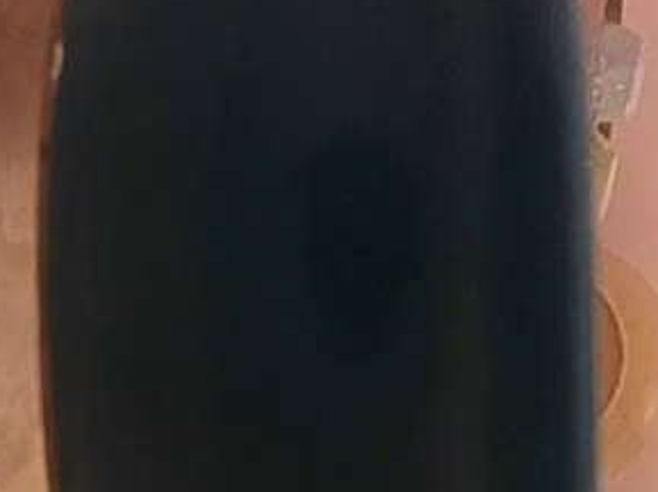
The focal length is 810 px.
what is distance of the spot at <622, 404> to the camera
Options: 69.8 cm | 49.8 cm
49.8 cm
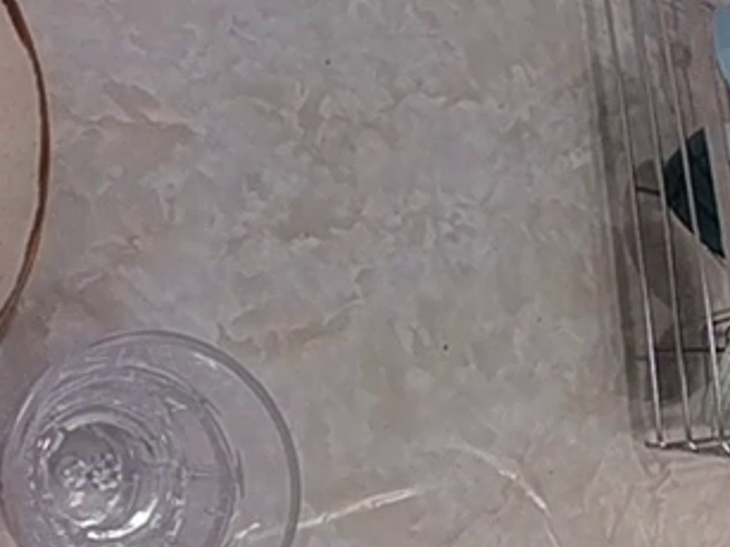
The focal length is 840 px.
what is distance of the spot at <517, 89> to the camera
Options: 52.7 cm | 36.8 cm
52.7 cm
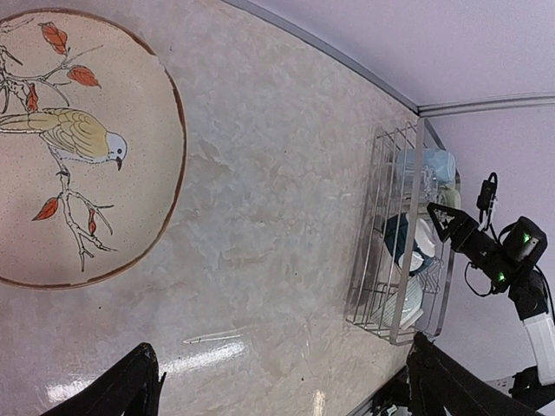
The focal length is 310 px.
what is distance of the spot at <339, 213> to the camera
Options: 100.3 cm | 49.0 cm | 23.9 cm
49.0 cm
